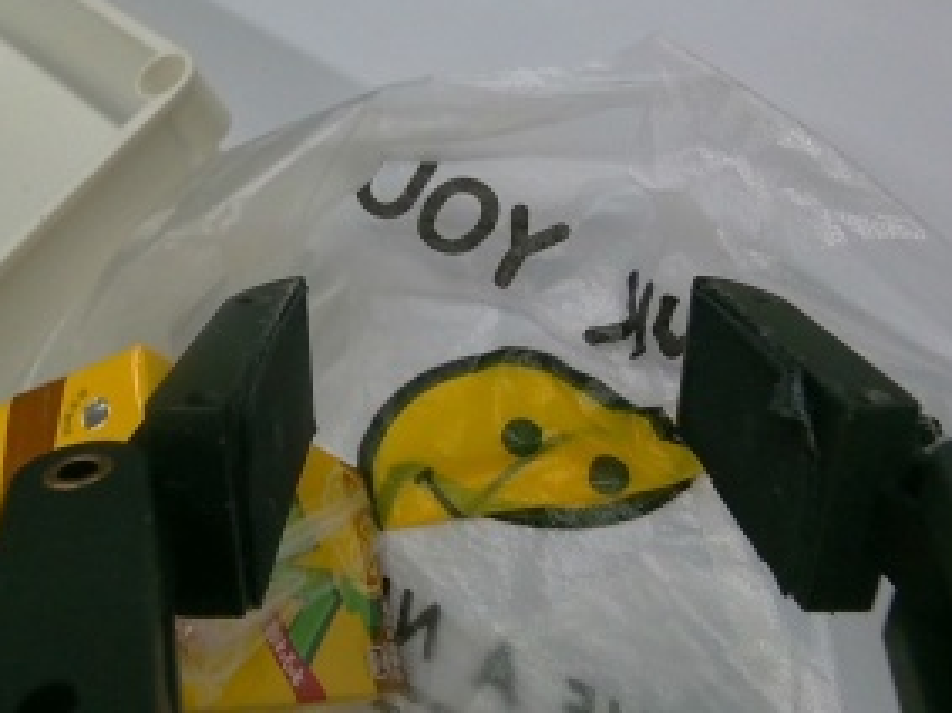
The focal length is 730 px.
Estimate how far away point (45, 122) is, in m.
0.340
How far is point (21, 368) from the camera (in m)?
0.219
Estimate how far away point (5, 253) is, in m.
0.195
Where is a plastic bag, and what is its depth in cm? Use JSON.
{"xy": [499, 213], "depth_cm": 23.7}
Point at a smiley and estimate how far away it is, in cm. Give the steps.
Position in the image: (502, 438)
Edge pixels: (531, 351), (531, 522)
Size in the image = 522 - 351 = 171 px
Real size ≈ 5.1 cm
Distance from the camera = focal length · real size / size in the image = 730 · 5.1 / 171 = 21.8 cm
